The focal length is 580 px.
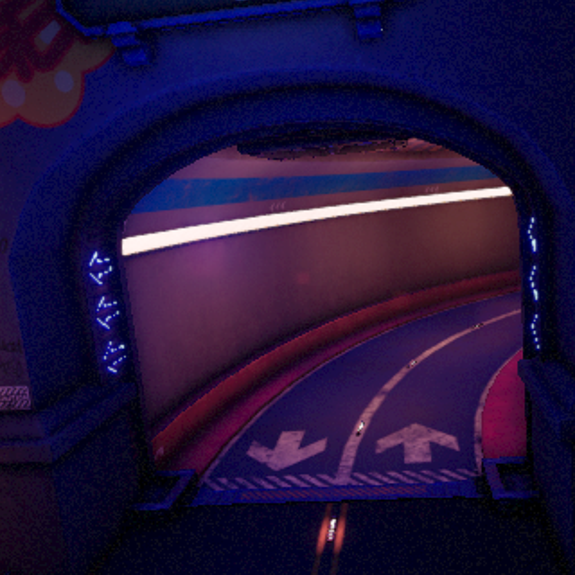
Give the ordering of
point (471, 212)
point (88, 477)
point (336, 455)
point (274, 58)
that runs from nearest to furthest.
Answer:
point (274, 58) < point (88, 477) < point (336, 455) < point (471, 212)

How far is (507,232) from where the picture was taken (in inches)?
1868

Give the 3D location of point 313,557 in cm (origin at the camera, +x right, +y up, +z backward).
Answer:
(76, -714, -1520)

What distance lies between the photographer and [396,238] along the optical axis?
41592 mm

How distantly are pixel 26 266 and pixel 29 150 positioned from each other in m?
2.96

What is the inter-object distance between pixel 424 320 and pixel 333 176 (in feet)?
40.6

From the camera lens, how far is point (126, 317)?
19.4 meters

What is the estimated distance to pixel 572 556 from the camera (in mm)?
12689

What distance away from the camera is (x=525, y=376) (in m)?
15.2

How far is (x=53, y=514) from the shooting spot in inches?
593

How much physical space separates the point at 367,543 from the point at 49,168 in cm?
1245

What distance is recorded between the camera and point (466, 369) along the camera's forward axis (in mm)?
28368

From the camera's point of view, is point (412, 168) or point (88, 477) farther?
point (412, 168)

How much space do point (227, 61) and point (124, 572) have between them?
1321 cm

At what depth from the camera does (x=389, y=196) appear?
40291mm

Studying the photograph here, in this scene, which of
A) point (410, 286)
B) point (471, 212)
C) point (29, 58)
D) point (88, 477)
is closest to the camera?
point (29, 58)

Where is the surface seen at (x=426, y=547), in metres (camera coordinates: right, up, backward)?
(3.75, -6.87, -14.91)

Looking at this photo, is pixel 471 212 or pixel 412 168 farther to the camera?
pixel 471 212

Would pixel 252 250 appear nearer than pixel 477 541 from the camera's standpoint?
No

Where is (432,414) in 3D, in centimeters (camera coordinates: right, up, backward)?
(611, -526, -2340)

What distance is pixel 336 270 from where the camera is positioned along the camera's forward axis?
122ft

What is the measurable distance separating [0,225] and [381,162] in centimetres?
2557

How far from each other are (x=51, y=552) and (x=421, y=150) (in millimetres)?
31251
